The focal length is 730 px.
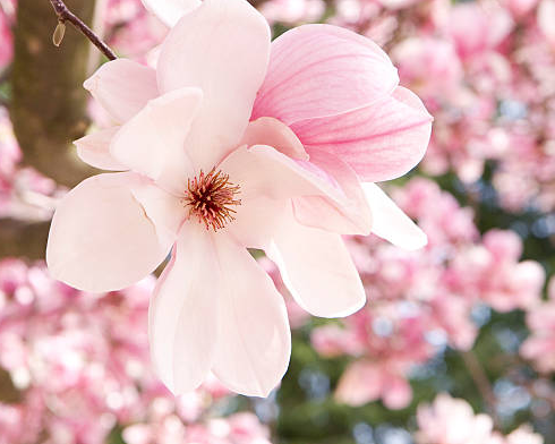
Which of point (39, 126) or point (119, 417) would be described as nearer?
point (39, 126)

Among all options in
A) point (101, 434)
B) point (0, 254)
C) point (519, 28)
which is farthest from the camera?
point (101, 434)

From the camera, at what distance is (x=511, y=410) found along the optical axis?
4.72 metres

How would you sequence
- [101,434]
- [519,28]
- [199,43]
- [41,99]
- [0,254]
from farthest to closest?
[101,434] → [519,28] → [0,254] → [41,99] → [199,43]

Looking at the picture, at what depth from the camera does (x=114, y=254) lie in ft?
1.32

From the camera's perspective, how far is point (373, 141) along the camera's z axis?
404 mm

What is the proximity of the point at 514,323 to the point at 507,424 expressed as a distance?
821 millimetres

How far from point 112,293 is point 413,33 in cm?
87

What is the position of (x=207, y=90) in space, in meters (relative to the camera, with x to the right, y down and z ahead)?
(-0.04, -0.07, 0.38)

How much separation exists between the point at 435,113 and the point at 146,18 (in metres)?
0.75

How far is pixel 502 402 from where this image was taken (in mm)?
1697

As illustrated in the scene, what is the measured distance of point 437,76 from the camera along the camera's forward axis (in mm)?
1452

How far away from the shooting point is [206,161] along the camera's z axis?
0.41 meters

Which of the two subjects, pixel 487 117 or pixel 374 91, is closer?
pixel 374 91

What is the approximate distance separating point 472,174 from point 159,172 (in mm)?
1812

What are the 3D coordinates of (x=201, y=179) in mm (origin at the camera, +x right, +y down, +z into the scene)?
(-44, -24, 421)

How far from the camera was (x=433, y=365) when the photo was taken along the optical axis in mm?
5282

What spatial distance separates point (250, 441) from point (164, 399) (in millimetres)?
350

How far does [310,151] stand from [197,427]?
1.69 meters

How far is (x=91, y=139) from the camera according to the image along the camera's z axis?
1.32 ft

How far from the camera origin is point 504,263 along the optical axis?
1.78 m

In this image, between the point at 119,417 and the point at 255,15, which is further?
the point at 119,417

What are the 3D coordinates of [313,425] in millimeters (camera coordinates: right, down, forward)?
(241, 1375, 4919)
